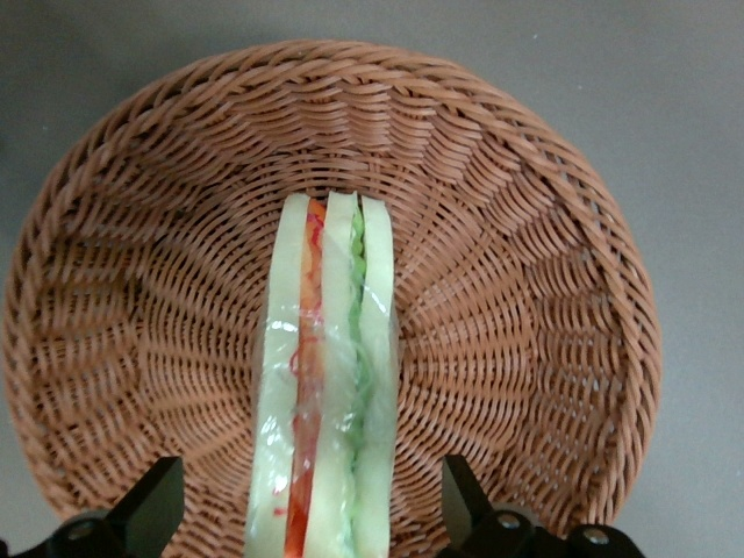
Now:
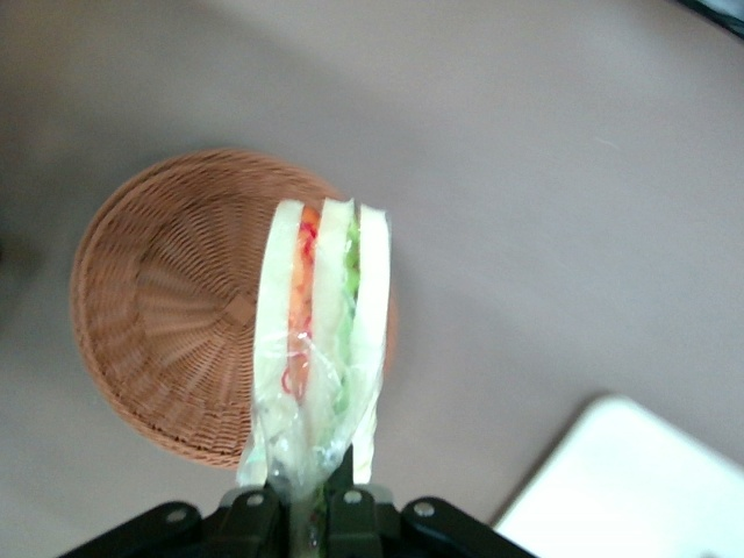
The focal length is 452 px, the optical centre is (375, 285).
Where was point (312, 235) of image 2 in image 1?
moved
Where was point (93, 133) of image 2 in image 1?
out of view
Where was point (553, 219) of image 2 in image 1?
out of view
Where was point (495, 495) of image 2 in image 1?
out of view
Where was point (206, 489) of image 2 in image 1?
out of view
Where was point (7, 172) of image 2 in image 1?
out of view
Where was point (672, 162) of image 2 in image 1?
out of view
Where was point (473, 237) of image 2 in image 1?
out of view
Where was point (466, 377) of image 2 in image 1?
out of view
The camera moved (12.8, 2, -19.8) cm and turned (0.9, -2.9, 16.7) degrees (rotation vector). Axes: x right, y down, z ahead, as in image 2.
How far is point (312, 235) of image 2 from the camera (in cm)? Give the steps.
Same point in image 1: it moved, so can't triangulate
Estimated depth ~ 16.2 cm
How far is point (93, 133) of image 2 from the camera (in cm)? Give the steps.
Same point in image 1: out of view, so can't triangulate
Estimated depth ~ 42.7 cm
